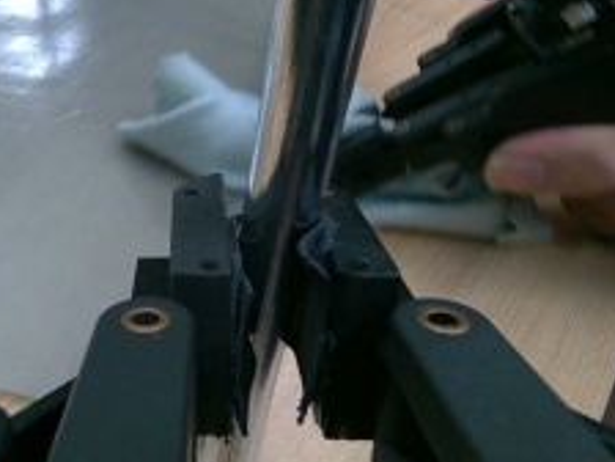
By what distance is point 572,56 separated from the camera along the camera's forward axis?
0.648ft

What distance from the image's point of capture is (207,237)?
0.284ft

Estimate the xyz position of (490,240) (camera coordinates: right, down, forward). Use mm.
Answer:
(74, 4, 265)

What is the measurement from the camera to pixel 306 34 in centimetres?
7.4

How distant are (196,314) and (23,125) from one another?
0.236m

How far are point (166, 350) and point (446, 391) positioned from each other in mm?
30

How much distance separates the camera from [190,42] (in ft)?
1.214

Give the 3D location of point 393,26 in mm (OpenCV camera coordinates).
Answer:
(61, -149, 449)

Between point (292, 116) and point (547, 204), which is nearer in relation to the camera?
point (292, 116)

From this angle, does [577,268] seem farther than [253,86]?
No

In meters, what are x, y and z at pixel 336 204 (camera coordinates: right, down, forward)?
(0.004, -0.004, 0.101)

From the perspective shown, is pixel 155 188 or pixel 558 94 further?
pixel 155 188

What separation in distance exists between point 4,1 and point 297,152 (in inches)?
15.35

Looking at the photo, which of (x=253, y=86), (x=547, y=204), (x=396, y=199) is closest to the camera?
(x=396, y=199)

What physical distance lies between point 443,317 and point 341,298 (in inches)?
0.50

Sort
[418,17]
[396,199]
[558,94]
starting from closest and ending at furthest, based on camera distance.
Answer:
[558,94], [396,199], [418,17]

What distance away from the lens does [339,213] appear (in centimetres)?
9.8

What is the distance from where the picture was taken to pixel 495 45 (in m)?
0.233

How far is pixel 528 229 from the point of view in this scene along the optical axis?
0.862 feet

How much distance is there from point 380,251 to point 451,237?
0.594 feet

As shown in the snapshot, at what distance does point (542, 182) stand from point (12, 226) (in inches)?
7.47

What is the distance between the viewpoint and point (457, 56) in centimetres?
24.1

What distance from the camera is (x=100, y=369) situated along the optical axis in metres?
0.062
